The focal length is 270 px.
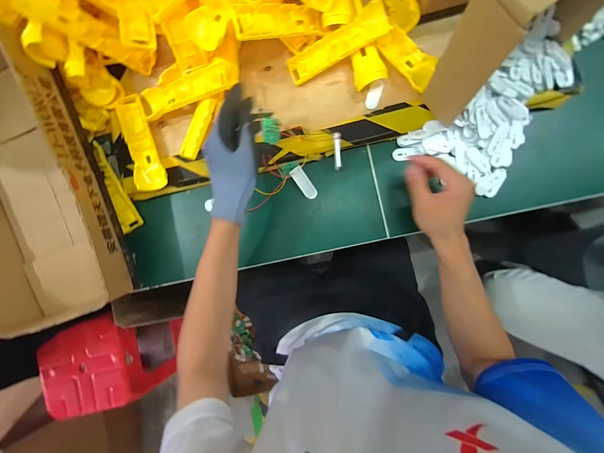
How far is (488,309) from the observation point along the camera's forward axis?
412 millimetres

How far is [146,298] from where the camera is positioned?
0.703 m

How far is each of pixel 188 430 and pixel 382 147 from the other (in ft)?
1.538

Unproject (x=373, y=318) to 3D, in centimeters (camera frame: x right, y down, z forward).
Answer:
(15.2, 19.4, 56.6)

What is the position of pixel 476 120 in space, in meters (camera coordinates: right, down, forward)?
(0.265, -0.161, 0.407)

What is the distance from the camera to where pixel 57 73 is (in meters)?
0.417

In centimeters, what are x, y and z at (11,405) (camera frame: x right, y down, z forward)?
(-92.5, 56.8, 85.1)

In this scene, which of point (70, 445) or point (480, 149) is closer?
point (480, 149)

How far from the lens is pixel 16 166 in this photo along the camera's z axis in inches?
18.48

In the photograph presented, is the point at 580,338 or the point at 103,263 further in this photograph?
the point at 580,338

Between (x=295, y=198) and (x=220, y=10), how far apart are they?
0.953 ft

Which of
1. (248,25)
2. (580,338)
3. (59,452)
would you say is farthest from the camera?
(59,452)

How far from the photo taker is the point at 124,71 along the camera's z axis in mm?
468

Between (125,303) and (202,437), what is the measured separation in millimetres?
509

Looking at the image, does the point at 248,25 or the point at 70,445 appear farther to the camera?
the point at 70,445

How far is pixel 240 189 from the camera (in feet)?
1.126

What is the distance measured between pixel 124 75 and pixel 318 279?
53.7 centimetres

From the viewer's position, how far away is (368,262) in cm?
56.7

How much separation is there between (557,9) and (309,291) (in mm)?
608

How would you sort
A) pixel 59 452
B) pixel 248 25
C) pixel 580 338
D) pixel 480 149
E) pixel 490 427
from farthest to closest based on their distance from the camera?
1. pixel 59 452
2. pixel 580 338
3. pixel 480 149
4. pixel 248 25
5. pixel 490 427

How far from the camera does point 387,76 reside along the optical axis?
1.384 ft

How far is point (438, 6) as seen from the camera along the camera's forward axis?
1.289ft

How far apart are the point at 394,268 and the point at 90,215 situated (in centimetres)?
53.2
